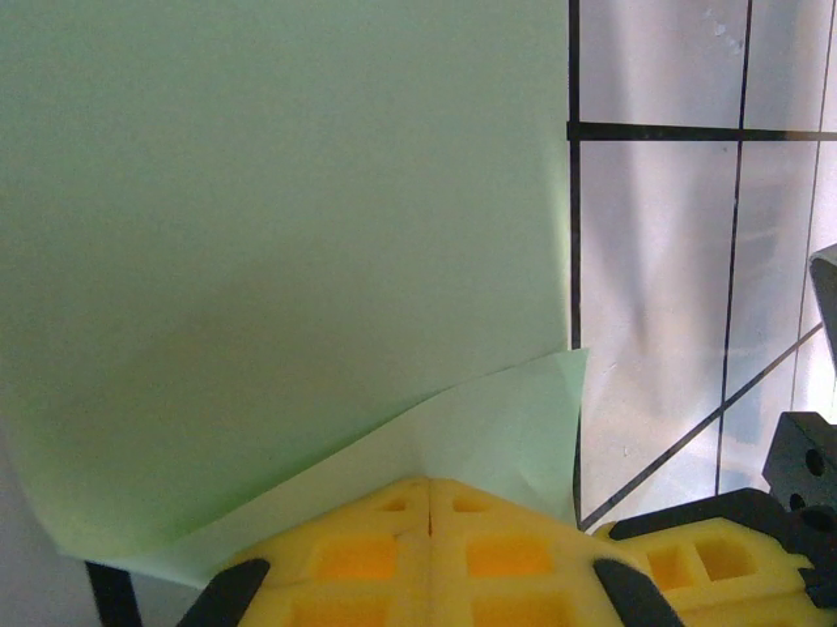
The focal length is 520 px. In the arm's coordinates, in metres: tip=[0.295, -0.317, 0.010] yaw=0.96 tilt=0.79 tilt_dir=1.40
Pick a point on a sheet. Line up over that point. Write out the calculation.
Sheet: at (276, 222)
Going straight down, the gripper lands at: (416, 500)
Offset right in the image ≈ -0.026 m
Offset up in the image ≈ 0.050 m
Image right, in the arm's axes = (cos(yaw), sin(yaw)) = (cos(0.96), sin(0.96)) = (0.574, 0.819)
Image up, in the arm's axes = (-sin(yaw), cos(yaw)) = (-0.819, 0.574)
Move = offset right · image right + offset up · image up = -0.026 · (0.574, 0.819) + 0.050 · (-0.819, 0.574) = (-0.056, 0.007) m
Target = tip + move = (0.295, -0.317) + (-0.056, 0.007) = (0.239, -0.310) m
Distance to move = √((-0.056)² + 0.007²) = 0.056 m
Lined up before the move (within 0.02 m)? 0.056 ≥ 0.02, so no
